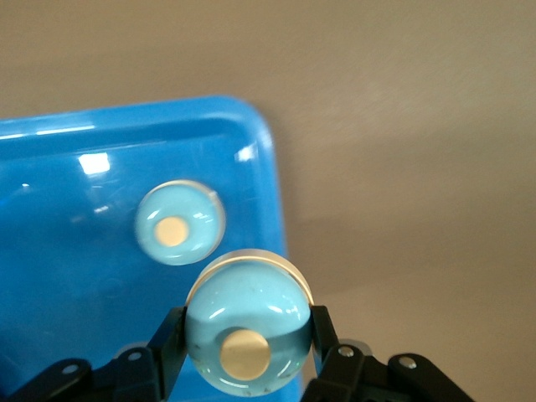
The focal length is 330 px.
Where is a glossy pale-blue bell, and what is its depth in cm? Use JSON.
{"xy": [243, 322], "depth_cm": 12.4}
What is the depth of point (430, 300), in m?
0.279
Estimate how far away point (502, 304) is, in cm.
28.4
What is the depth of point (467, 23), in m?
0.253
